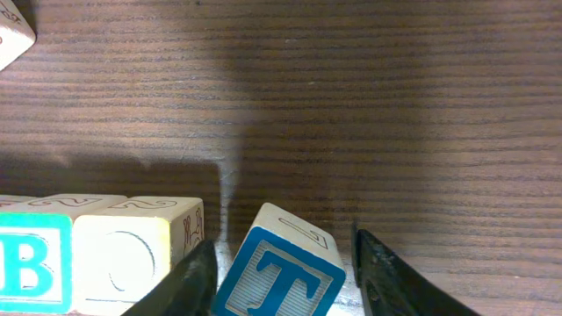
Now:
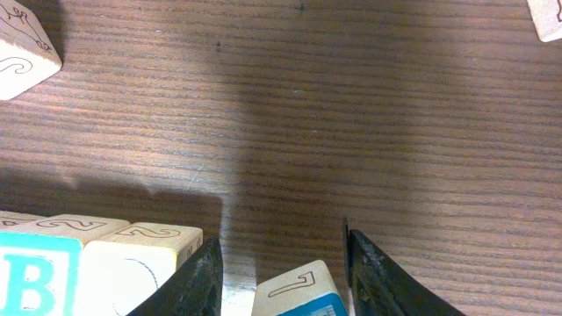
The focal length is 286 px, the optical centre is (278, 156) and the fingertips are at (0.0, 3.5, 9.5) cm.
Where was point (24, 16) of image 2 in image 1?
out of view
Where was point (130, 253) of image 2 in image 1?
[121, 225]
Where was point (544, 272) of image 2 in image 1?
out of view
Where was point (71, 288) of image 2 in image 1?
[66, 264]
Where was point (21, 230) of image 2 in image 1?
[10, 210]
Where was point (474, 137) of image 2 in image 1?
[496, 73]
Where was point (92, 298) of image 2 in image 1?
[89, 273]
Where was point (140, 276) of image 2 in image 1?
[135, 248]
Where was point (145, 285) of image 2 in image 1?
[140, 258]
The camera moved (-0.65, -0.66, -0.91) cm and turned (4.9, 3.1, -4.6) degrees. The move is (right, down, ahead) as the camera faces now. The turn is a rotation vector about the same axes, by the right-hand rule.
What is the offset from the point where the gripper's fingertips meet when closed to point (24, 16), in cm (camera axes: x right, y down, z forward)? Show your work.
In image 1: out of view, so can't triangulate
Depth: about 11.0 cm
Right of the camera: about -9.9 cm
Down from the camera: about -5.5 cm
Offset = (right, down, depth) - fingertips = (-9.9, -5.5, 11.0) - (0.0, 3.5, 9.5) = (-9.9, -9.0, 1.5) cm
Between the fingers? no
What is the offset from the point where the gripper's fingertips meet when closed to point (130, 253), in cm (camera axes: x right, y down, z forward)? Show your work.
In image 1: (121, 225)
Lens distortion: small
With the camera's turn undone = (121, 225) rotated by (-4.9, -3.1, 4.6) degrees = (90, 240)
Disparity in x = 90 - 130 = -40 px
Pixels from centre = 90 - 278 = -188 px
Depth = (focal length * move right - pixels from centre * move ahead) / disparity = (286 * (-0.65) - (-188) * (-0.91)) / (-40) = (-185.9 - 171.08) / (-40) = -356.98 / (-40) = 8.9 cm
Right of the camera = (x - centre x) * depth / focal length = (130 - 278) * 8.9 / 286 = -4.6 cm
Down from the camera = (y - centre y) * depth / focal length = (253 - 156) * 8.9 / 286 = 3.0 cm
Offset = (right, down, depth) - fingertips = (-4.6, 3.0, 8.9) - (0.0, 3.5, 9.5) = (-4.6, -0.5, -0.6) cm
Between the fingers? maybe
